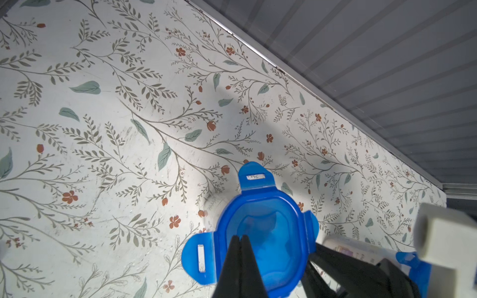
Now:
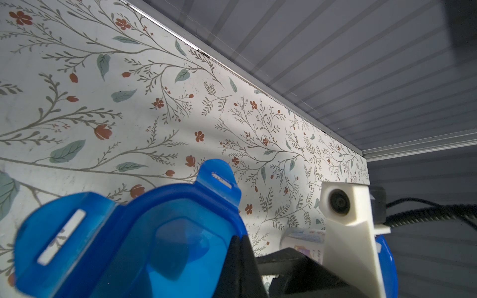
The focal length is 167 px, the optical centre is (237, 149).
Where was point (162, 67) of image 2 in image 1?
[250, 82]
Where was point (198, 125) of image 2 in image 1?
[269, 129]
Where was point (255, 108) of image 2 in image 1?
[319, 120]
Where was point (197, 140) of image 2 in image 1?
[268, 141]
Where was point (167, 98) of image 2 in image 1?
[251, 106]
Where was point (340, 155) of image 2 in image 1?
[408, 181]
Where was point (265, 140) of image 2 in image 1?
[324, 150]
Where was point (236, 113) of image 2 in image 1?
[301, 122]
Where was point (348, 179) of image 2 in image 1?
[414, 210]
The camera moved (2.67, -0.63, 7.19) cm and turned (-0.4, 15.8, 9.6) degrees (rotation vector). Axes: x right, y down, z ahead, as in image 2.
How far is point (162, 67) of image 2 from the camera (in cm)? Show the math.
In image 1: (250, 82)
Lens distortion: small, but non-square pixels can throw off triangulation
Depth ≈ 24.7 cm
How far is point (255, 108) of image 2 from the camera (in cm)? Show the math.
In image 1: (319, 120)
Lens distortion: small
Corrected for the turn = (319, 120) rotated by (0.4, -15.8, -9.6) degrees = (262, 113)
Parallax in x = 262 - 255 = 7 px, too small to triangulate
Depth ≈ 34.8 cm
